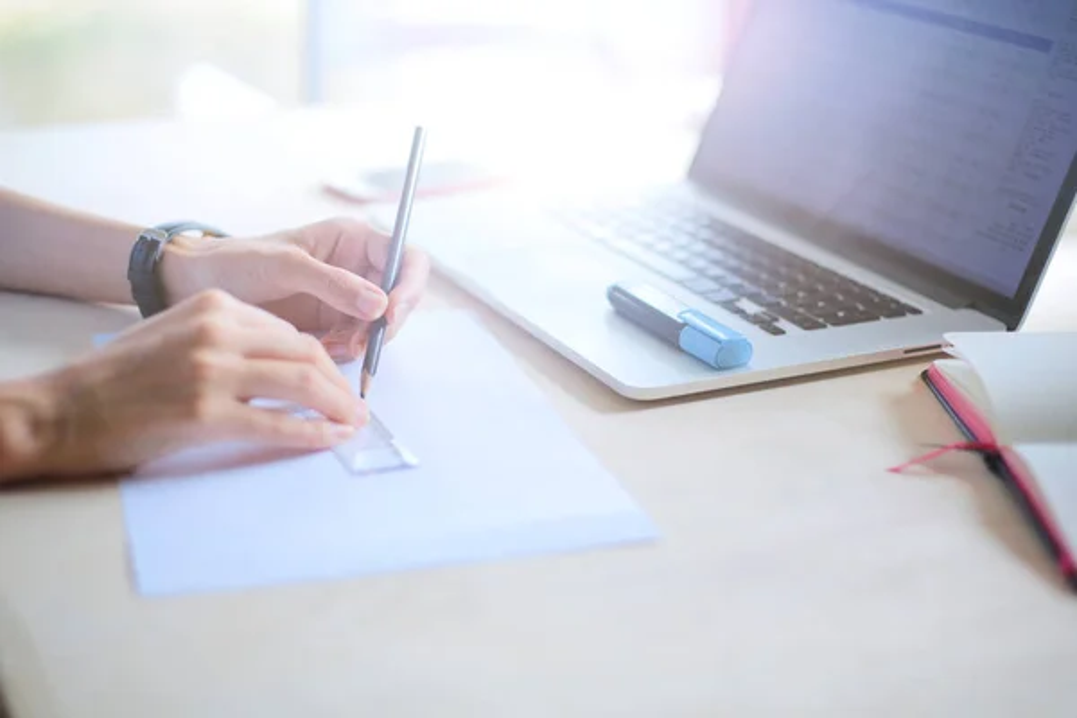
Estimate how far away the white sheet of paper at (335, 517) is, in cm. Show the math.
Edges: (129, 560), (637, 503)
Actual size ≈ 27.0 cm
Apparent size = √((637 - 129)² + (560 - 503)²) = 511 px
Focal length ≈ 1260 px
Depth = focal length · actual size / apparent size = 1260 · 27.0 / 511 = 66.6 cm
